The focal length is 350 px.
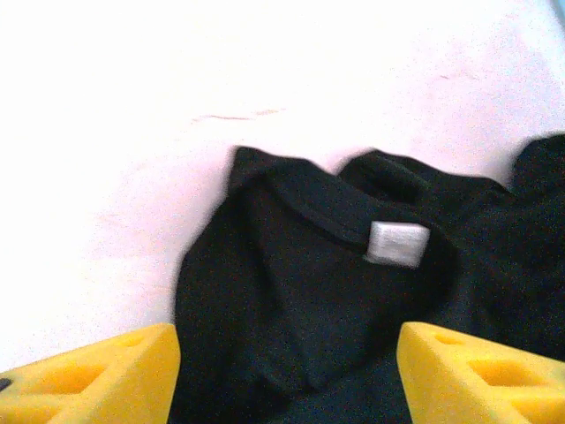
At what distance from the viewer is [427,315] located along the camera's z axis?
7.06 inches

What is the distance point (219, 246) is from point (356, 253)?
0.245 feet

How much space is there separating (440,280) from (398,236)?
0.033m

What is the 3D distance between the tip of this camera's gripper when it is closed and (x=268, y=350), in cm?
7.8

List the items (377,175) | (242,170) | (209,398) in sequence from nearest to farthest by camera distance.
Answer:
(209,398) < (242,170) < (377,175)

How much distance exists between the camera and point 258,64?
269mm

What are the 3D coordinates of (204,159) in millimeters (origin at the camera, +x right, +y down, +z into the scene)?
(-51, -34, 225)

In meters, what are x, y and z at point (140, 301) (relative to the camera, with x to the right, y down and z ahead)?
(-0.076, 0.048, 0.184)

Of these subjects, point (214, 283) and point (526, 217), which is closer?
point (214, 283)

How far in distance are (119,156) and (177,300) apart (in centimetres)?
9.7

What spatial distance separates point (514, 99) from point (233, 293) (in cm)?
38.1

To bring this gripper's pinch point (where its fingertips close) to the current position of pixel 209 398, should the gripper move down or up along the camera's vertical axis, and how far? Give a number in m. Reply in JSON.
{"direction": "down", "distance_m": 0.050}

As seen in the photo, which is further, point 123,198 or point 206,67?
point 206,67

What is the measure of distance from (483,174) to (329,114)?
15.6 centimetres

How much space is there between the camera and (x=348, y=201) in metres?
0.188

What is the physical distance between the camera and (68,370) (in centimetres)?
7.1

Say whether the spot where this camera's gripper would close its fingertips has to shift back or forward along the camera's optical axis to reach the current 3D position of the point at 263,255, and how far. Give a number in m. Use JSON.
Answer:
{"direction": "forward", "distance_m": 0.080}

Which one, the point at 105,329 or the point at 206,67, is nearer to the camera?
the point at 105,329

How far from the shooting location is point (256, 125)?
9.78 inches

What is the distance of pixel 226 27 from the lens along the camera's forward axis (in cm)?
27.1

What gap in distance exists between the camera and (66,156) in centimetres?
19.7

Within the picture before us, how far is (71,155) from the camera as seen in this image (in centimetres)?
19.8

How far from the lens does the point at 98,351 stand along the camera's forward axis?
0.074 meters

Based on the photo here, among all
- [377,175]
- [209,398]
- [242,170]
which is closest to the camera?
[209,398]

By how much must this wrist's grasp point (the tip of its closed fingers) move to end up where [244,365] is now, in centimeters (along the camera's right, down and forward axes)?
(-2.0, 3.6, 6.7)

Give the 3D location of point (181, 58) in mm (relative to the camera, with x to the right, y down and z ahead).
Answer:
(-73, -109, 247)
